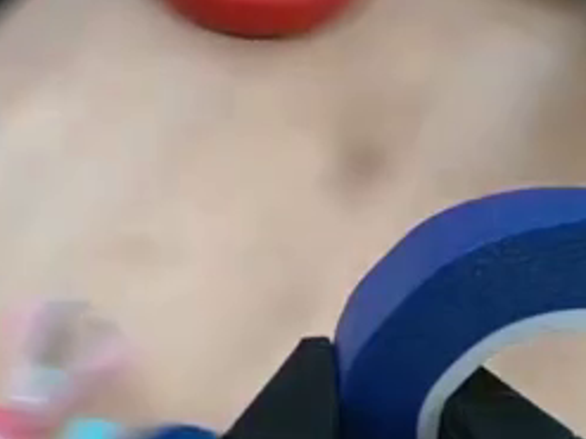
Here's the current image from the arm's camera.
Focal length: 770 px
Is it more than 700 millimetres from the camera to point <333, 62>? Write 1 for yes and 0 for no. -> 0
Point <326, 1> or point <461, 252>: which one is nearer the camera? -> point <461, 252>
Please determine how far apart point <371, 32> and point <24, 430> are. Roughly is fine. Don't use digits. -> two hundred eighty-seven millimetres
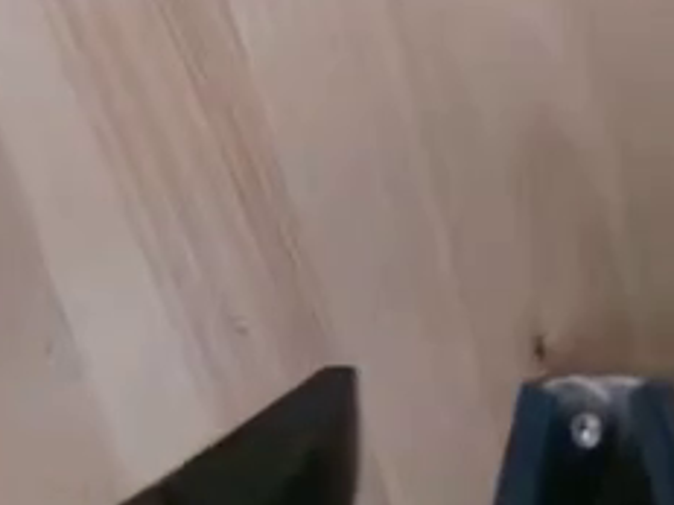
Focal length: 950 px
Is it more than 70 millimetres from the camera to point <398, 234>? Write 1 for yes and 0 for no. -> 1
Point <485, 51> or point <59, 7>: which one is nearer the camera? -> point <485, 51>
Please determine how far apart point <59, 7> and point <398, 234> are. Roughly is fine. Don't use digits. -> sixty-two millimetres
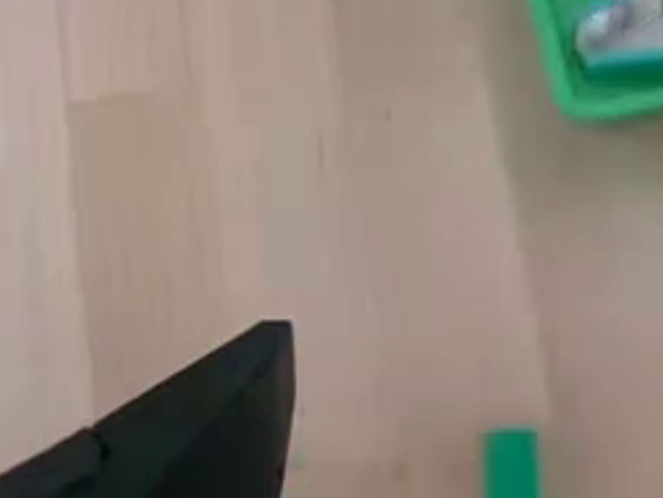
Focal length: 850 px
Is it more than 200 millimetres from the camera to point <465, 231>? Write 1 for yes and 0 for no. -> 1
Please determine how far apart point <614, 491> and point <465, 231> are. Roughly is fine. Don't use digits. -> ninety-one millimetres
